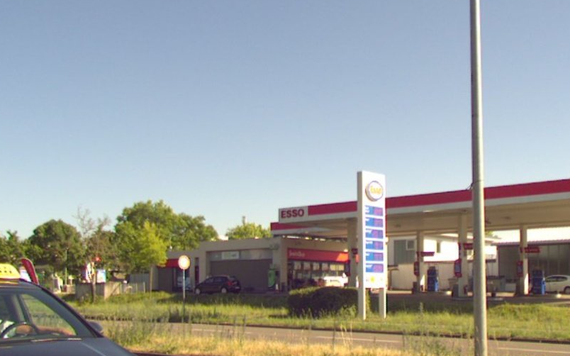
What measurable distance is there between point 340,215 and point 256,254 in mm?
15234

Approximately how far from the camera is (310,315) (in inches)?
1269

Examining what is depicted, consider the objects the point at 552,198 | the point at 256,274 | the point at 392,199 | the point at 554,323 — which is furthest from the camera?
the point at 256,274

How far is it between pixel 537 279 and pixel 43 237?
1918 inches

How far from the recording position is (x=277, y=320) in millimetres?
33050

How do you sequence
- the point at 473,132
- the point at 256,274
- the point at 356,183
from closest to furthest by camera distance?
the point at 473,132
the point at 356,183
the point at 256,274

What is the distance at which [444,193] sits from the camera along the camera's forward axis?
38.1 m

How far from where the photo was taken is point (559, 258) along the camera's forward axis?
5693cm

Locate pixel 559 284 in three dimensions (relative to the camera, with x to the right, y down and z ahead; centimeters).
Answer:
(2096, 789, 5354)

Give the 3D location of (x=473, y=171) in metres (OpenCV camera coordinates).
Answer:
(2.62, -0.08, 9.91)

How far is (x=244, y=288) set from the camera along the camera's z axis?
57.1m

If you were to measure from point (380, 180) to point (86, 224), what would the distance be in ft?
74.1

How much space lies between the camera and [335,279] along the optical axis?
199ft

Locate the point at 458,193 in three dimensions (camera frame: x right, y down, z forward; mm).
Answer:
(9198, 810, 37643)

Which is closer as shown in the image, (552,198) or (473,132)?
(473,132)

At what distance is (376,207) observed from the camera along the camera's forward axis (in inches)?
1264

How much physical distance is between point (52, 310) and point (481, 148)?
6.41 m

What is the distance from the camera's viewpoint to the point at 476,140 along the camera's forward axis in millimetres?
9941

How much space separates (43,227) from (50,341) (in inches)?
2831

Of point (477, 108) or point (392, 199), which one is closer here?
point (477, 108)

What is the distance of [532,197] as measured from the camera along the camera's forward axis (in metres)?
34.9

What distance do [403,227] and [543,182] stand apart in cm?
1495

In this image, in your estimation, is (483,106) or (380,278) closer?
(483,106)
